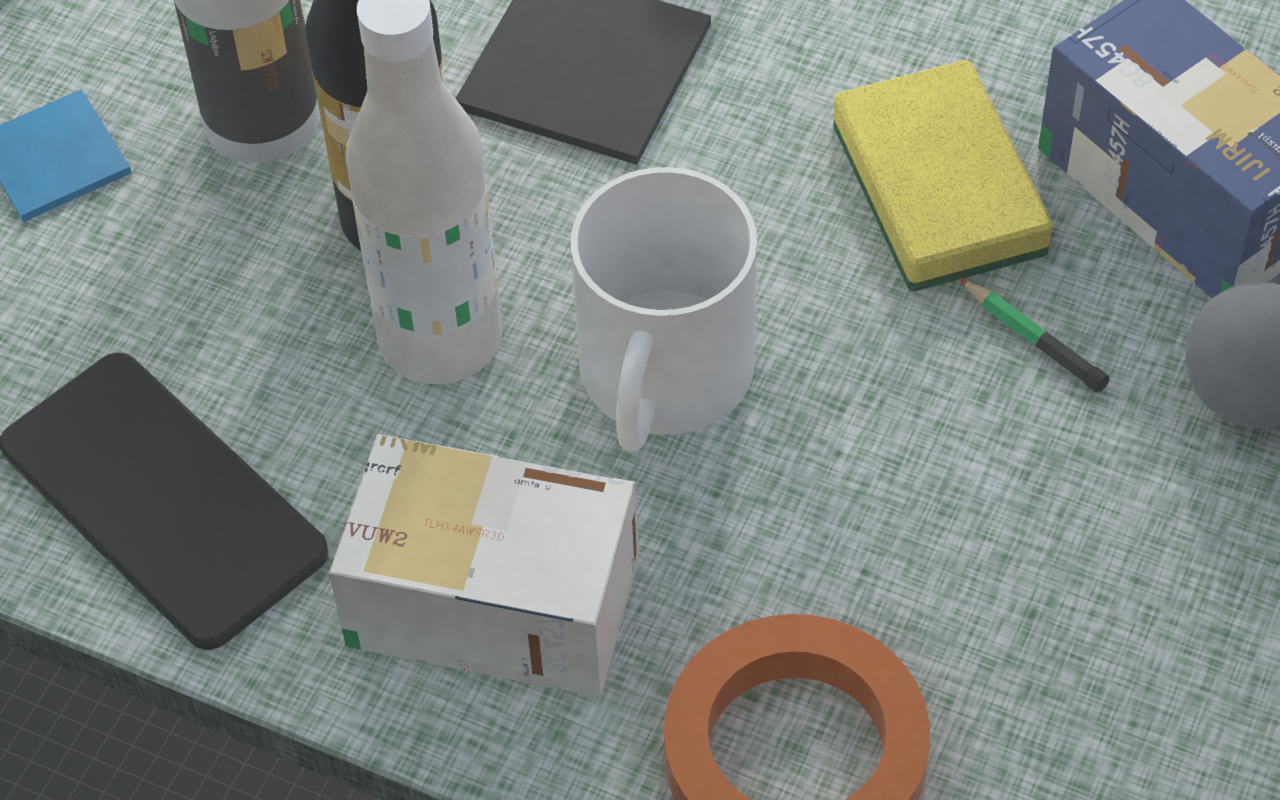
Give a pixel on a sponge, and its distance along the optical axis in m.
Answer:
(941, 175), 1.365 m

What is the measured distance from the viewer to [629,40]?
1442 mm

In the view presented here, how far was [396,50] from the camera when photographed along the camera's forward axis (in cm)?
115.9

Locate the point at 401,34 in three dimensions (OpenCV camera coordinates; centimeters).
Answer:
(-9.7, -14.9, 115.1)

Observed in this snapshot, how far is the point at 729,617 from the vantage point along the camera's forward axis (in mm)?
1259

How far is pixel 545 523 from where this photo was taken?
3.975ft

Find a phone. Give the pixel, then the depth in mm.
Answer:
(164, 500), 1291 mm

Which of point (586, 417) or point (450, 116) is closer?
point (450, 116)

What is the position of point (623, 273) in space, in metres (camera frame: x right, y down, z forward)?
(-0.008, -0.060, 1.334)

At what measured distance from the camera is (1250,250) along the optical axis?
1.311m

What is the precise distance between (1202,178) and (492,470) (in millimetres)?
357

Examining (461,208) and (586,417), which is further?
(586,417)

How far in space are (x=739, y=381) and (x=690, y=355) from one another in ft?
0.171

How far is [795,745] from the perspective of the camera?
4.010 feet

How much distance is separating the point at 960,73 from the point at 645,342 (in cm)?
26.1

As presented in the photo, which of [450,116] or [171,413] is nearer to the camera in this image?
[450,116]

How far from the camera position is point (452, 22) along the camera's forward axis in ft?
4.792

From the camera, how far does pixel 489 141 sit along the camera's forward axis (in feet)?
4.644

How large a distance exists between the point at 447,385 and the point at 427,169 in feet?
0.503
